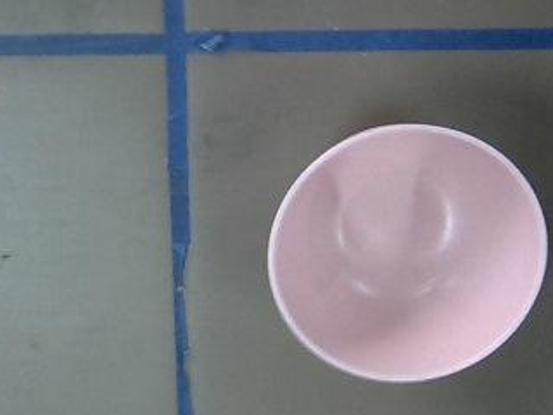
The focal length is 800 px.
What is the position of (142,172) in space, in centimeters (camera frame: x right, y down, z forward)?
(-6.6, -1.7, 39.3)

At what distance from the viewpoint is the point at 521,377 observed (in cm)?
42.3

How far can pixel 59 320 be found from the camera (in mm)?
420

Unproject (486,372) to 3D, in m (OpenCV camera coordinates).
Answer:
(0.110, 0.087, 0.423)

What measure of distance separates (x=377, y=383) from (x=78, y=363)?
160 mm

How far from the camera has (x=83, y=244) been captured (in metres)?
0.406

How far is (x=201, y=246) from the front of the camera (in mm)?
405

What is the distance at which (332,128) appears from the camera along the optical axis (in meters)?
0.385

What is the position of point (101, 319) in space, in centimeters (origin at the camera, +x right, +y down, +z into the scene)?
(-9.2, 5.9, 41.9)

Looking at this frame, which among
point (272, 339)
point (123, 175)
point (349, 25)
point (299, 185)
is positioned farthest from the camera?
point (272, 339)

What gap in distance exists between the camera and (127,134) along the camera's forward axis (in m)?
0.388

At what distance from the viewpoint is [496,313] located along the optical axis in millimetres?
364

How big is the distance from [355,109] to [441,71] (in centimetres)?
4.3

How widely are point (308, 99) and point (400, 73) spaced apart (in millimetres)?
44

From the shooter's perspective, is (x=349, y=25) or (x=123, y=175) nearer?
(x=349, y=25)

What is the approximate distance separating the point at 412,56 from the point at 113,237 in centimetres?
17.1

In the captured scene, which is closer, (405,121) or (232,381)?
(405,121)

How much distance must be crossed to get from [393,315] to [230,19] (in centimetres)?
16.1

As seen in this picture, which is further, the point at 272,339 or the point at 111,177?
the point at 272,339

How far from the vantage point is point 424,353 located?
37.3cm

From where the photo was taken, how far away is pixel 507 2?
36.4 cm

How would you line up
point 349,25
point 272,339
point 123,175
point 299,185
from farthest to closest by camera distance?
point 272,339
point 123,175
point 349,25
point 299,185

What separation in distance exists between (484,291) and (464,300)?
0.012 m
